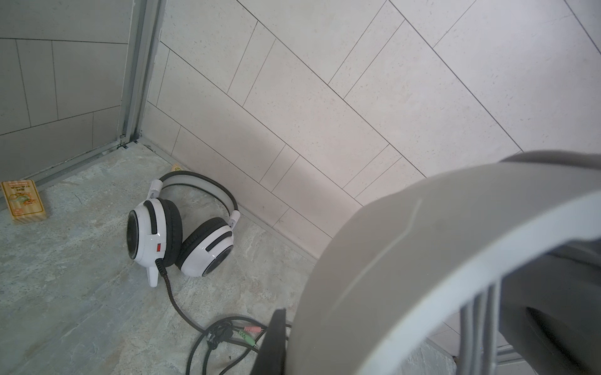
[request] Give the depth of the point at (197, 52) relative to the camera. Answer in inches. Format: JSON
[reply] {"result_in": 15.5}
[request] Please compute the straight-line distance between the point at (281, 114) and the white headset at pixel (152, 233). Answer in inches. Format: JSON
[reply] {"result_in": 11.7}
[request] Would the point at (265, 220) be more than 48 in from the camera in this shot? Format: JSON
[reply] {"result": false}
[request] In terms of distance from the camera, does the white headset at pixel (152, 233) exceed the point at (333, 211)? Format: JSON
[reply] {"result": false}
[request] Guess how far the point at (175, 282) is from the lens. Answer in inches. Format: JSON
[reply] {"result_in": 13.8}
[request] Which has the lower depth value, the point at (358, 38) or the point at (281, 114)? Format: JSON
[reply] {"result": "point at (358, 38)"}
[request] the point at (291, 217) further than 10 in from cam
Format: JSON
[reply] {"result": true}
